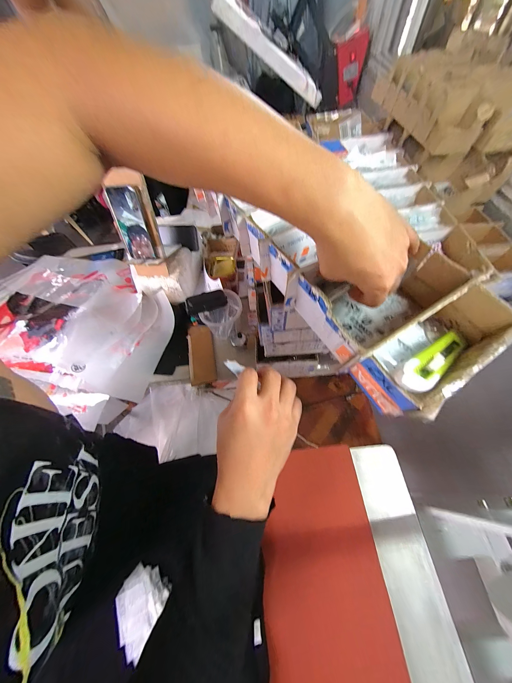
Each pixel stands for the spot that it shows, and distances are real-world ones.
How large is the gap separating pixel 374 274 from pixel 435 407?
126 mm

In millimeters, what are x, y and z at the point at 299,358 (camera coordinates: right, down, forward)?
(104, 40, 551)

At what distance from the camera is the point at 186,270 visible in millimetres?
729

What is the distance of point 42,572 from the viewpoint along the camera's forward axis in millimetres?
211

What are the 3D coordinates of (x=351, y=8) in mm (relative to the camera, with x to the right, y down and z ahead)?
(400, -1397, 967)

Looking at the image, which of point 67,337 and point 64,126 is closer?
point 64,126

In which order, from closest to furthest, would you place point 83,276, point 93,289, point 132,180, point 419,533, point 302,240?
point 302,240 < point 419,533 < point 132,180 < point 93,289 < point 83,276

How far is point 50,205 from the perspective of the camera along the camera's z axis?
0.165 metres

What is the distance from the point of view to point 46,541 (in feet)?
0.756

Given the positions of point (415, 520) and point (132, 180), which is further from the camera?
point (132, 180)

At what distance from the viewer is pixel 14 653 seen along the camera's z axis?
0.166 metres

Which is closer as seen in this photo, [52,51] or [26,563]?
[52,51]

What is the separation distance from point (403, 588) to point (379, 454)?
0.589 feet

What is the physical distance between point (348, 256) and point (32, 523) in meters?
0.382

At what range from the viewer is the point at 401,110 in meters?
0.523

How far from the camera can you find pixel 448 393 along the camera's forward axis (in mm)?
199

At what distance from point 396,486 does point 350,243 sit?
0.427 metres

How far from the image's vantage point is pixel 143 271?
2.159 feet

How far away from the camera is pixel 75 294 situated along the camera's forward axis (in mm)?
732

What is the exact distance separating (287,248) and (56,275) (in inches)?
37.10

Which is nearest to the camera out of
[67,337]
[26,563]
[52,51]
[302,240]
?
[52,51]

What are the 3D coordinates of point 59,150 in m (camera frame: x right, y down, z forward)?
(-0.134, -0.131, 0.157)

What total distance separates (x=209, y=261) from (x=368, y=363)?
2.117 ft
